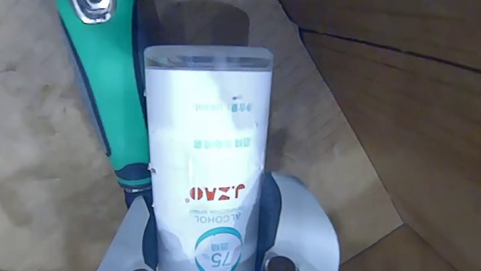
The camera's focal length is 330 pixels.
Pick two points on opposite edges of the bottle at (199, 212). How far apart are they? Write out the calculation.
Actual span: about 3.6 cm
Endpoints: (154, 212), (258, 213)
Span in the image = sqrt((258 - 154)^2 + (213 - 212)^2) = 104 px
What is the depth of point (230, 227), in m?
0.111
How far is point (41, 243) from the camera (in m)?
0.182
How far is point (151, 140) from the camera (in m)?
0.109
